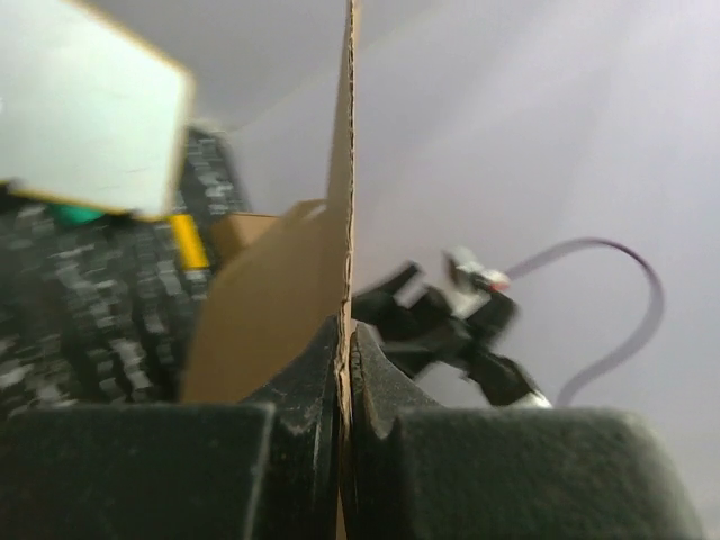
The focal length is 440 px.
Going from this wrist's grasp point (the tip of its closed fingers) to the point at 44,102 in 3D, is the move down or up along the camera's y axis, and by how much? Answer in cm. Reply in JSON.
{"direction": "up", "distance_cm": 19.3}

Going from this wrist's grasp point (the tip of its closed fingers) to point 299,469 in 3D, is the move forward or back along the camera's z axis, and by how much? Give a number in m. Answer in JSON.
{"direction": "back", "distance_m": 0.101}

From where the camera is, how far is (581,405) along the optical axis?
2.429ft

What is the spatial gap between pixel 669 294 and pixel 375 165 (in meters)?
0.549

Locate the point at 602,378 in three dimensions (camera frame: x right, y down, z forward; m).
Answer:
(0.417, 0.176, 0.727)

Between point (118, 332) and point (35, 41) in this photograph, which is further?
point (118, 332)

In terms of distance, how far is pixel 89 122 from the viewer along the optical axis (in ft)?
1.617

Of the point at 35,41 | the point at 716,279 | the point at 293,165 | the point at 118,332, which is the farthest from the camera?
the point at 293,165

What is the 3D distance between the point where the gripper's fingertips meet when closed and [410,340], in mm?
403

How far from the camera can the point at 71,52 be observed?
1.514 feet

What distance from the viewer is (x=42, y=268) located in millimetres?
457

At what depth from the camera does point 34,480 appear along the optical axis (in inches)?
1.18

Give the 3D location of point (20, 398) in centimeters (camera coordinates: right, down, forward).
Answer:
(-29.6, 11.3, 38.9)

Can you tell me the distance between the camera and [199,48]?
71.2 centimetres

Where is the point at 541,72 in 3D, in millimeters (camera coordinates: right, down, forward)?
(325, -343, 749)

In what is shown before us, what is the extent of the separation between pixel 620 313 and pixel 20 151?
840 millimetres

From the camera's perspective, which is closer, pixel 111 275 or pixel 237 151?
pixel 111 275

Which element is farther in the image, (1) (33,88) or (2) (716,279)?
(2) (716,279)

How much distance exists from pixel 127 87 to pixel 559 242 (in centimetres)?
68.3

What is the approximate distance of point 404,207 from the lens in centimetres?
85.1

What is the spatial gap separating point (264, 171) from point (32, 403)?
661 millimetres

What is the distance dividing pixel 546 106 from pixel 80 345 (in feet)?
2.526

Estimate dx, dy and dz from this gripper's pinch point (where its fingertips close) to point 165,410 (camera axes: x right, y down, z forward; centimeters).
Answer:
(-1.2, -0.8, -11.6)

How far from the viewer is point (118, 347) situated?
50.1cm

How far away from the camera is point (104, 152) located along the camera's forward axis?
51.7cm

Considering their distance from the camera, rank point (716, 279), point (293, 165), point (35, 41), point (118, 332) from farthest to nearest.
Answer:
point (293, 165)
point (716, 279)
point (118, 332)
point (35, 41)

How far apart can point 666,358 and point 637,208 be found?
0.243 metres
